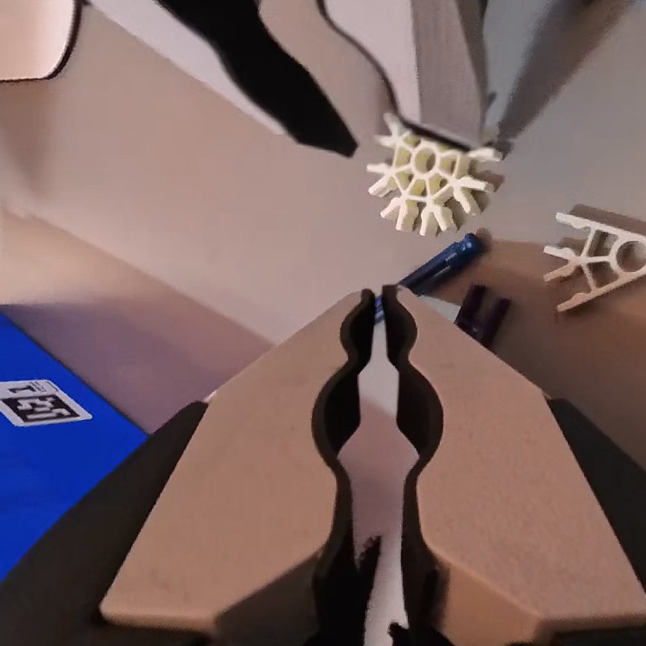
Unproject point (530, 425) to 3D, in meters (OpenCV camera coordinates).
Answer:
(0.033, 0.017, 0.087)

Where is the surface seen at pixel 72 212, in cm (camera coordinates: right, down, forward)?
(-11.5, -5.0, 28.4)

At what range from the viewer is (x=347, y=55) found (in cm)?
17.2

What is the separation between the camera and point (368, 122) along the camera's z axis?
16.7cm

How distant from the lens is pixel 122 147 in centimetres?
25.3

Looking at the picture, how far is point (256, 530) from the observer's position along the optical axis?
0.07 meters

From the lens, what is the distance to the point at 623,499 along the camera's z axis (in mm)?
72

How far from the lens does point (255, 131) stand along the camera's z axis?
0.652 feet

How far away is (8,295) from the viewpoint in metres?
0.33

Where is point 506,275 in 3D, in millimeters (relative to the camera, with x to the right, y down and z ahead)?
(47, -12, 139)

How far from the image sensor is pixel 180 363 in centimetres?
23.2

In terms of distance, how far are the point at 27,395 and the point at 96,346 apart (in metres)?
0.04

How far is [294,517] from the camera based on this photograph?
0.07 m
